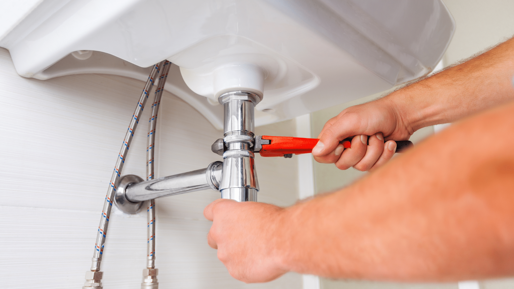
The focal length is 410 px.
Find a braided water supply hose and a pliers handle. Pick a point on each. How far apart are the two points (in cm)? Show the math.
Braided water supply hose: at (150, 175), depth: about 62.6 cm
Pliers handle: at (301, 144), depth: about 52.6 cm
Offset in the image plane: about 22.4 cm
Depth offset = 62.6 - 52.6 = 10.0 cm
Distance = sqrt(offset in the image plane^2 + depth offset^2) = sqrt(22.4^2 + 10.0^2) = 24.5 cm
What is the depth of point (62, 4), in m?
0.45
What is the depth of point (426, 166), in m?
0.26
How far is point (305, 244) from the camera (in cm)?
31.3
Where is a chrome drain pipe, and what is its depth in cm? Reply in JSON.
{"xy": [238, 146], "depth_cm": 49.4}
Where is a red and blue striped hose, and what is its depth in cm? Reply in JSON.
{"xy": [120, 166], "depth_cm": 57.3}
